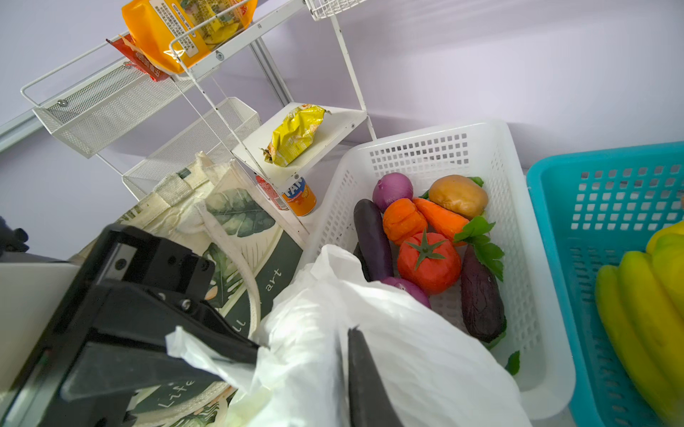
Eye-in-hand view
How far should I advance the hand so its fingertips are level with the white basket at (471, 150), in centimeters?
Estimated 32 centimeters.
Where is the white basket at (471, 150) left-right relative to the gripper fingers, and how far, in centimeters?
Approximately 22 centimeters to the right.
